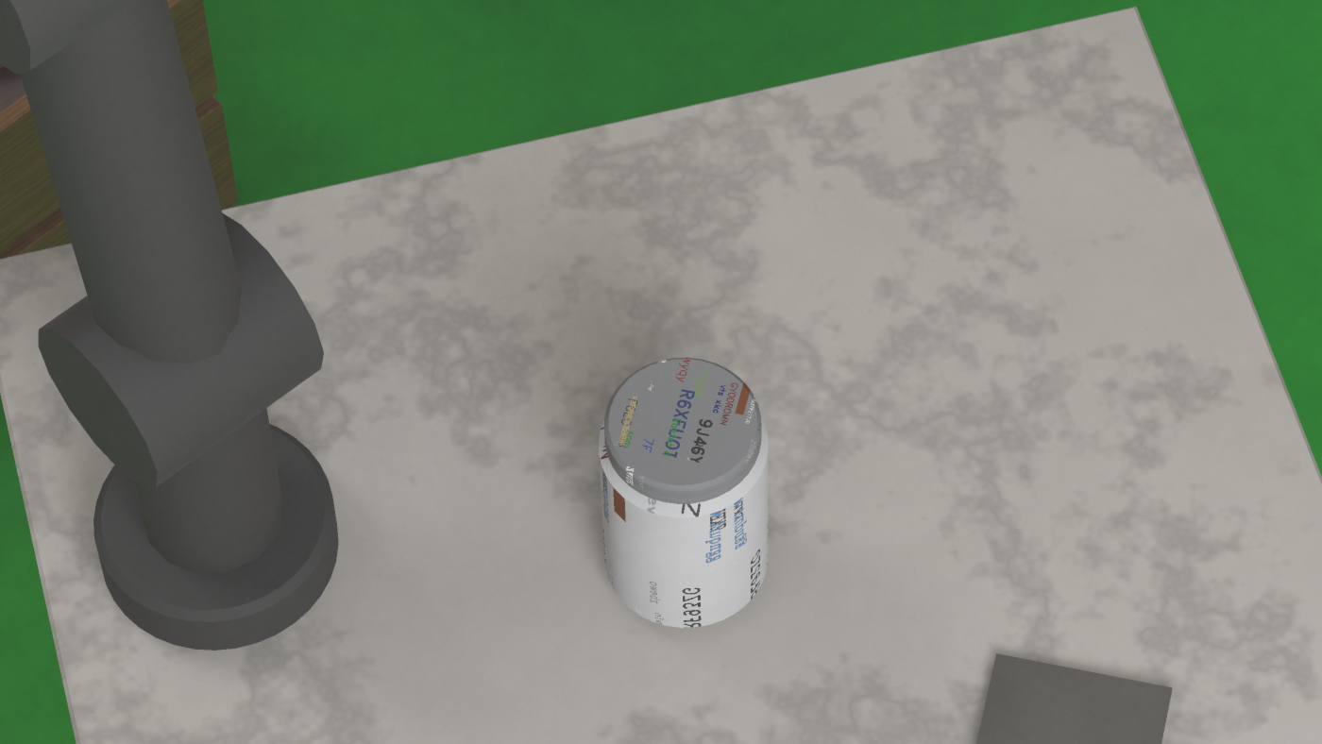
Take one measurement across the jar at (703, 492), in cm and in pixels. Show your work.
Real size ≈ 7.6 cm
Edges: (601, 492), (768, 492)
Size in the image = 768 - 601 = 167 px
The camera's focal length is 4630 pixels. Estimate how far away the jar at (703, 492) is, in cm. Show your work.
Distance from the camera = focal length * real size / size in the image = 4630 * 7.6 / 167 = 210.7 cm
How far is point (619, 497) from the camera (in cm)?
207.8
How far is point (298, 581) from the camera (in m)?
2.140
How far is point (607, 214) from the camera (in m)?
2.286
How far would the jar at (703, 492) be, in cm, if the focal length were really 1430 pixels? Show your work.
Distance from the camera = focal length * real size / size in the image = 1430 * 7.6 / 167 = 65.1 cm
